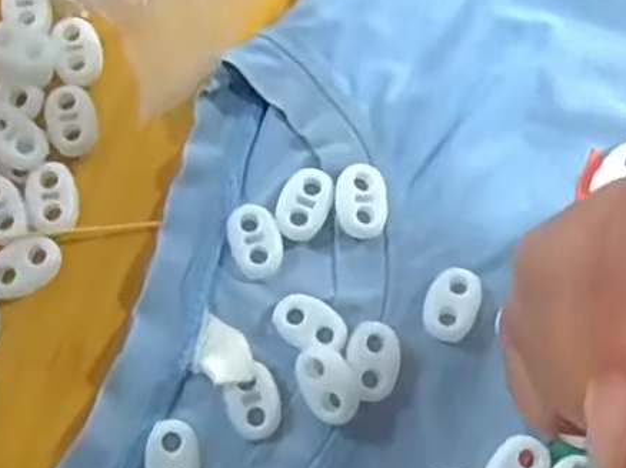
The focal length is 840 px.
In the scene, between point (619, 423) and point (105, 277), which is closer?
point (619, 423)

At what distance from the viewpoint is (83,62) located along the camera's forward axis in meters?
0.262

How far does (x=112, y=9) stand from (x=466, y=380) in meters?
0.151

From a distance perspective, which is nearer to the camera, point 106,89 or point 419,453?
point 419,453

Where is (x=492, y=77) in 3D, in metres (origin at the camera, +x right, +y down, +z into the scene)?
(0.055, -0.048, 0.262)

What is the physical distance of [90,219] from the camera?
0.824 ft

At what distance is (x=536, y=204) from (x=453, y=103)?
0.130ft

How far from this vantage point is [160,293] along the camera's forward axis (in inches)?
9.65

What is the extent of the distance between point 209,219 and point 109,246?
31mm

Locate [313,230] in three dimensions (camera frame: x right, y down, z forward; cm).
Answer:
(0.0, -0.1, 24.9)

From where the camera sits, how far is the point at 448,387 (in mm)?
239

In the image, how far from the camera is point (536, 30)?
0.876ft

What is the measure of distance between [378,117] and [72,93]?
9.4 cm

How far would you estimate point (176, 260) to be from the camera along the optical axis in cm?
24.8

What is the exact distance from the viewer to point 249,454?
234 millimetres

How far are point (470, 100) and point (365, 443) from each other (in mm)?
108

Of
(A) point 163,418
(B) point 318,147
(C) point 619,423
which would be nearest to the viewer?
(C) point 619,423

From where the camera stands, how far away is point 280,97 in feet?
0.841

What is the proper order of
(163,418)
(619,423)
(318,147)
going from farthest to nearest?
(318,147) > (163,418) > (619,423)

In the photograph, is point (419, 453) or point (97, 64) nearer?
point (419, 453)

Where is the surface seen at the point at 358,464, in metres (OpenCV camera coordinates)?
(0.013, 0.065, 0.235)

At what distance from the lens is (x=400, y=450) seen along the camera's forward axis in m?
0.236

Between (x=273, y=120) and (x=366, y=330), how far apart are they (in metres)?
0.071
